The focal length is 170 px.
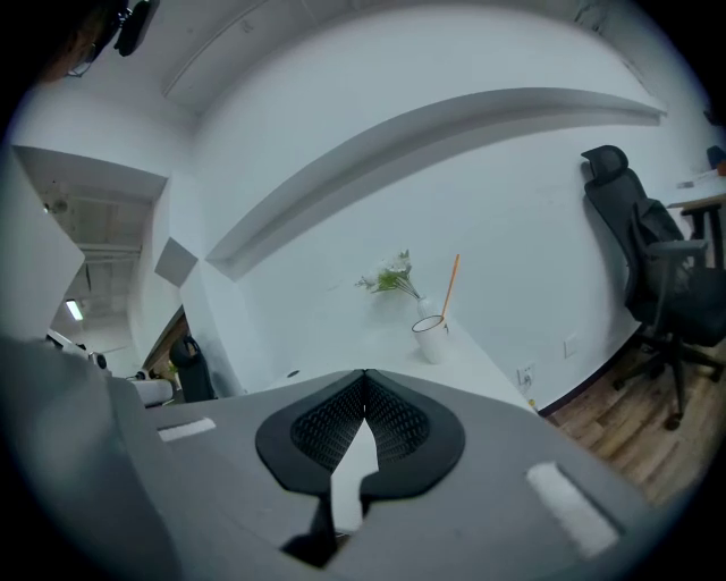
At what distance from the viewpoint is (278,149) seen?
1.790 feet

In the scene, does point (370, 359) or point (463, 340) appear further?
point (370, 359)

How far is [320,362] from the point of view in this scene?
71.7 cm

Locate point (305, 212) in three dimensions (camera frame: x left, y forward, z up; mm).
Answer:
(268, 720, 343)

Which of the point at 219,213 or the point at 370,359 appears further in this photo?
the point at 219,213

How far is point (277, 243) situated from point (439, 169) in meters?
0.79

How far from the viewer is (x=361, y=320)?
69.3cm

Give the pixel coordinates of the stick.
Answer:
(450, 286)

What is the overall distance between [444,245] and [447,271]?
0.10 meters

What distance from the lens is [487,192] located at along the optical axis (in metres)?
0.53

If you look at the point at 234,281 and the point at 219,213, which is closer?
the point at 219,213

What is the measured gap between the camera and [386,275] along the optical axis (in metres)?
0.52

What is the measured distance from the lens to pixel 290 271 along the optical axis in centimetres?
76.2

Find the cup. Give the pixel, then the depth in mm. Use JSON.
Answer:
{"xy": [429, 337], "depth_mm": 345}

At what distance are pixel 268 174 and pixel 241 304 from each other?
70.2 cm

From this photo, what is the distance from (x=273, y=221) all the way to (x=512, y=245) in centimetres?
105.5

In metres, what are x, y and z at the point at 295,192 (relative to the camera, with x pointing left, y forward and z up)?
(0.294, 0.645, 0.408)

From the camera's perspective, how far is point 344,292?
0.70m

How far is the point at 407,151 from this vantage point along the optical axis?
58.8cm
